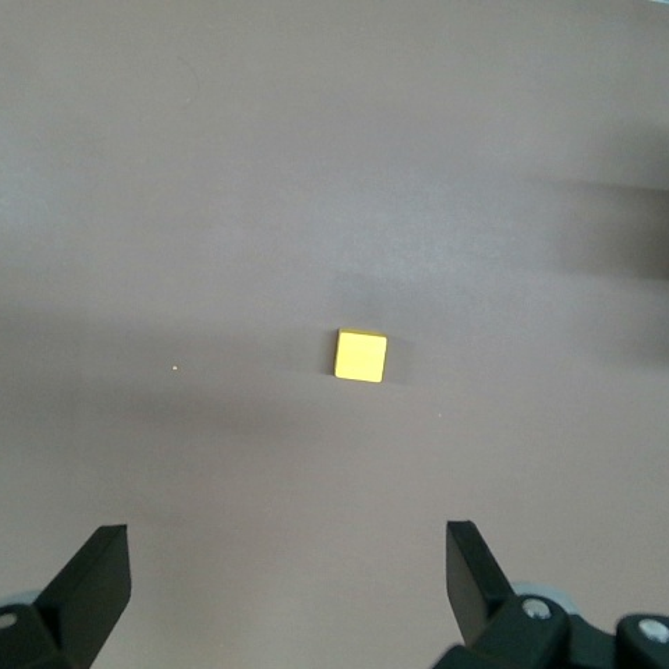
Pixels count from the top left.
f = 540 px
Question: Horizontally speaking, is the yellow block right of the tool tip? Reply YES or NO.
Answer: YES

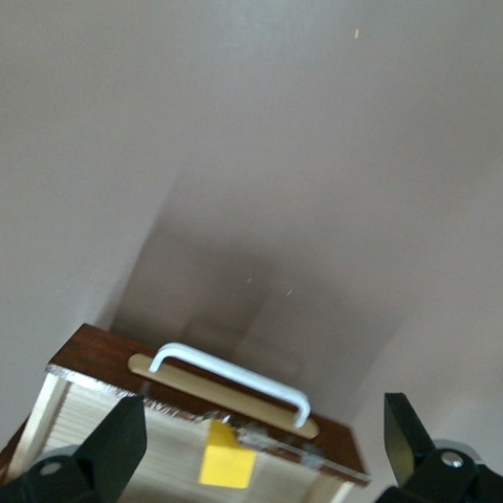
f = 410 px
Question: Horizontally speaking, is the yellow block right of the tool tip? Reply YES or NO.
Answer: NO

